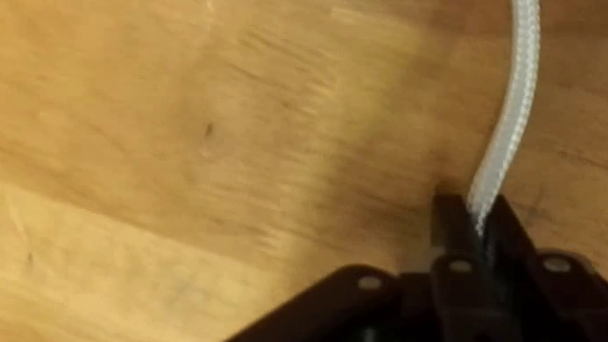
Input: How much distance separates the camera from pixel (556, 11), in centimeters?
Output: Around 16.8 cm
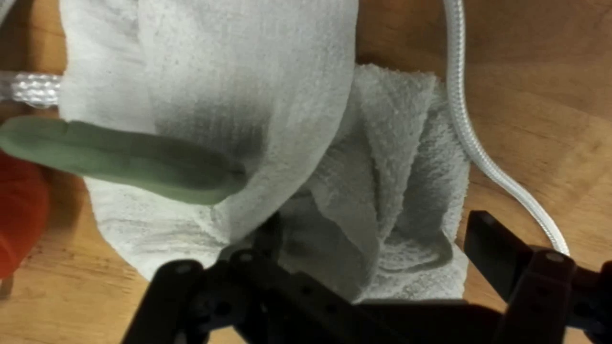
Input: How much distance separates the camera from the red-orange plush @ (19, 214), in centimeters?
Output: Around 15.6 cm
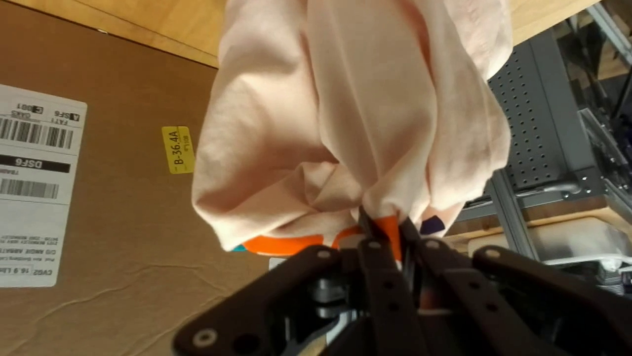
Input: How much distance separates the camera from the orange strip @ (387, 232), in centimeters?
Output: Around 14.3 cm
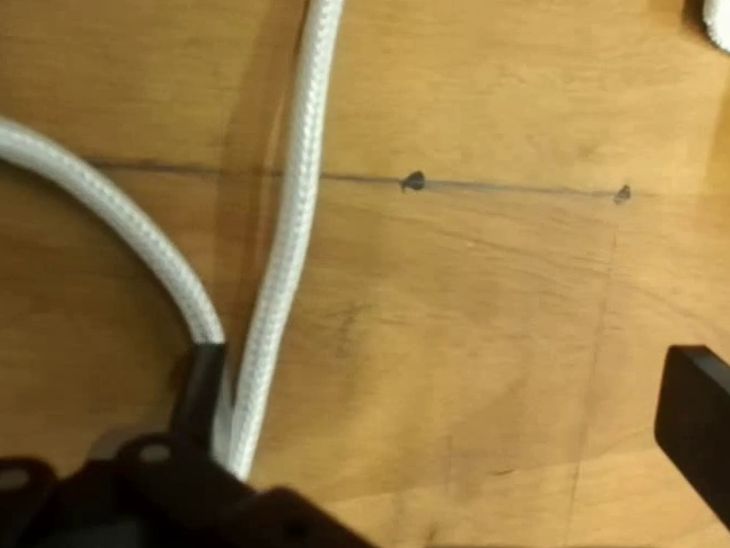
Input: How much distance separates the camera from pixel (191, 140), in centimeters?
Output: Around 15.2 cm
